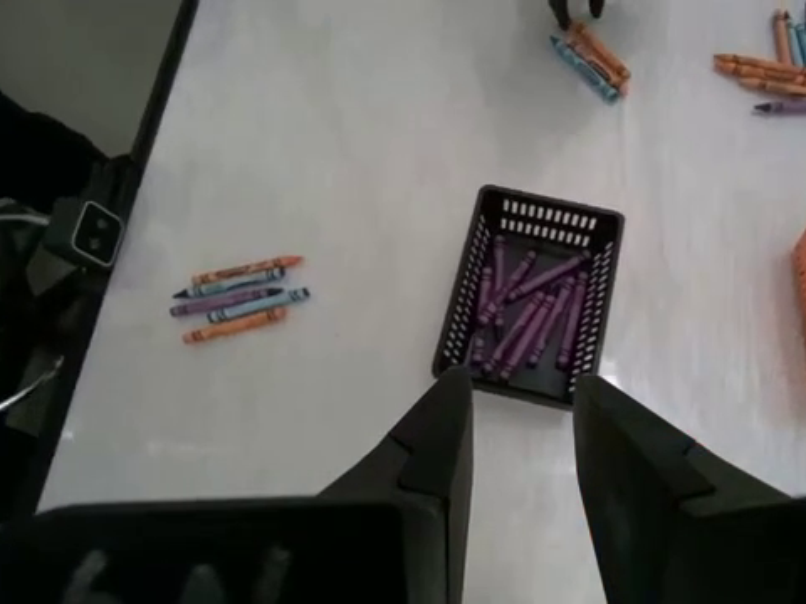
Looking at the front of a transparency of this image, is the purple crayon at 581,275 on the left or right of the teal crayon at 269,275?
Right
If the camera turned away from the orange crayon at 269,317 by mistake, from which edge of the view would the orange crayon at 269,317 leave, left or right?
Left
In the picture, is moving to the purple crayon at 581,275 from the centre a move towards or away from the right edge?
Towards
Would the orange crayon at 269,317 have to move leftward in the picture to reach its centre?
No
